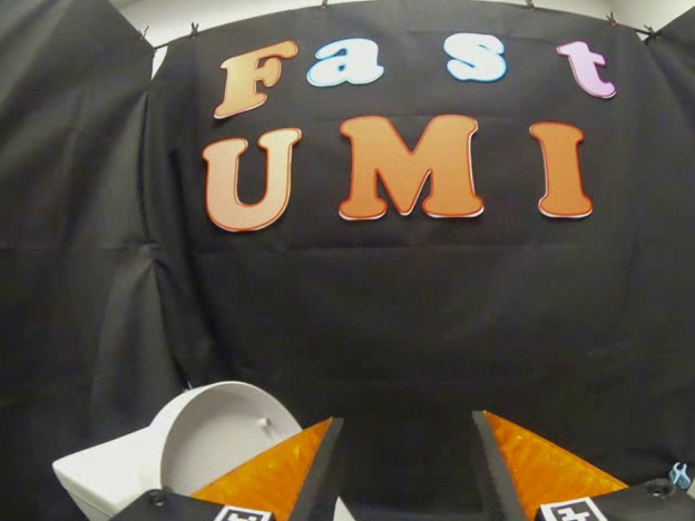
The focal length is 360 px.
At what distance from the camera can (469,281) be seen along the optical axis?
0.99 meters

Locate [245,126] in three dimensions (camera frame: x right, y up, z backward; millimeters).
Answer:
(-379, 540, -1158)

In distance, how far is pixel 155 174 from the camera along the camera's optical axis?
1218mm

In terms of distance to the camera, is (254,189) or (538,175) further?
(254,189)

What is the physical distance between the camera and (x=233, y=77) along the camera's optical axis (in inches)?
46.63

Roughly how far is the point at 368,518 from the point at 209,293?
1172 mm

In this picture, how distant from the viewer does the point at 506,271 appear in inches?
38.26

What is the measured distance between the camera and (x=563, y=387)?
2.992 ft

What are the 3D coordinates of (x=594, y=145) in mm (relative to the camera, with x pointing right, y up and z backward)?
(796, 454, -922)

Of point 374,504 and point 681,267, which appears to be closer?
point 681,267

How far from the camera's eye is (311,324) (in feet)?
3.61

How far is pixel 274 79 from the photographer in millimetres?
1145

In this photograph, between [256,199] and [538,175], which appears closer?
[538,175]

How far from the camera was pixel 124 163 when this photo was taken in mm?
1151

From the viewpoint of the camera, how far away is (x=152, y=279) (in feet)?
3.84

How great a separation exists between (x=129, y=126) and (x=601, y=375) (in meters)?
2.06

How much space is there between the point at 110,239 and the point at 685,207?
2.01m

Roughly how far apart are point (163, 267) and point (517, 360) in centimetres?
125.9

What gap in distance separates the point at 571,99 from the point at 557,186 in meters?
0.40

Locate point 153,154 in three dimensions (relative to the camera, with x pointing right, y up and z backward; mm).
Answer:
(-802, 481, -1226)

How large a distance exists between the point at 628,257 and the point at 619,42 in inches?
43.28
